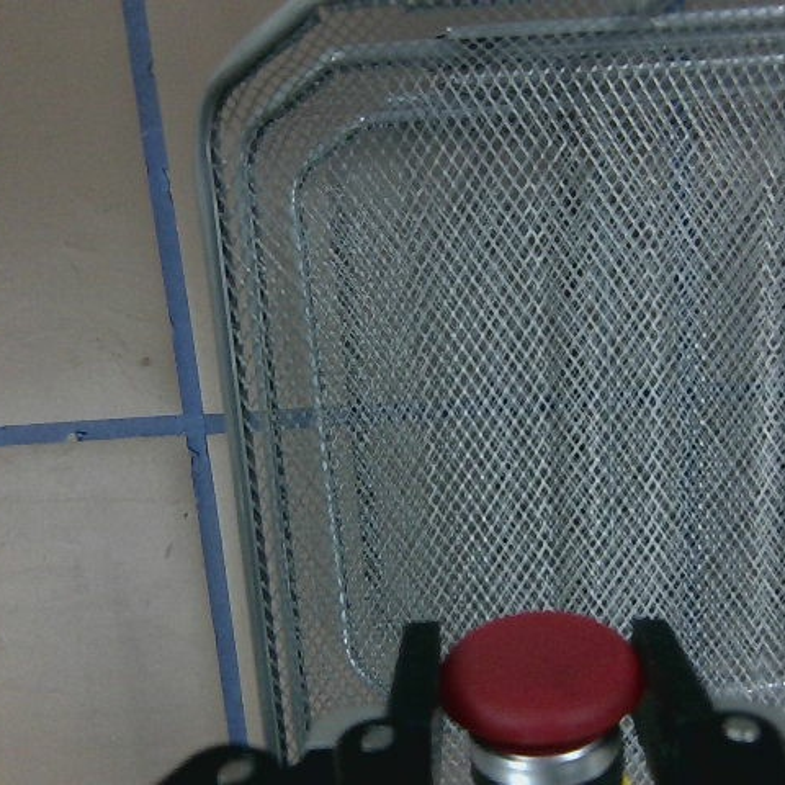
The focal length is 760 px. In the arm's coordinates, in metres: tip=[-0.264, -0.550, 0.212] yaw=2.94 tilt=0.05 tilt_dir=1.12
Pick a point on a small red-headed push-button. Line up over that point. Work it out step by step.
Small red-headed push-button: at (540, 681)
Spot straight below the gripper: (536, 671)
Error right in the picture ≈ 0.000 m
Error up in the picture ≈ 0.012 m
Picture right, in the arm's axes = (cos(yaw), sin(yaw)) = (cos(2.94), sin(2.94)) = (-0.980, 0.200)
Picture up, in the arm's axes = (-sin(yaw), cos(yaw)) = (-0.200, -0.980)
Move = error right × picture right + error up × picture up = 0.000 × (-0.980, 0.200) + 0.012 × (-0.200, -0.980) = (-0.002, -0.012) m
New position = tip + move = (-0.264, -0.550) + (-0.002, -0.012) = (-0.266, -0.562) m
Length of the move = √((-0.002)² + (-0.012)²) = 0.012 m
Lined up before moving (within 0.02 m)? 0.012 < 0.02, so yes
